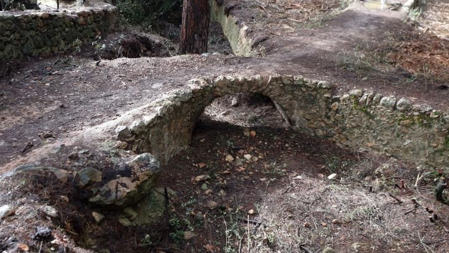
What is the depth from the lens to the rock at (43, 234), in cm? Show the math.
Opposite edges: (33, 235), (52, 235)
Real size parallel to the image plane ≈ 17.2 cm
Size in pixels = 52 - 33 = 19 px
Focal length ≈ 360 px
Depth = focal length × real size / size in pixels = 360 × 17.2 / 19 = 325.9 cm
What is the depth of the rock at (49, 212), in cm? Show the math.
Opposite edges: (41, 207), (58, 216)
Real size parallel to the image plane ≈ 19.8 cm
Size in pixels = √((58 - 41)² + (216 - 207)²) = 19 px
Depth = focal length × real size / size in pixels = 360 × 19.8 / 19 = 375.2 cm
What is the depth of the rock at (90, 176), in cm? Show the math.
Opposite edges: (74, 181), (101, 171)
Real size parallel to the image plane ≈ 33.4 cm
Size in pixels = √((101 - 74)² + (181 - 171)²) = 29 px
Depth = focal length × real size / size in pixels = 360 × 33.4 / 29 = 414.6 cm
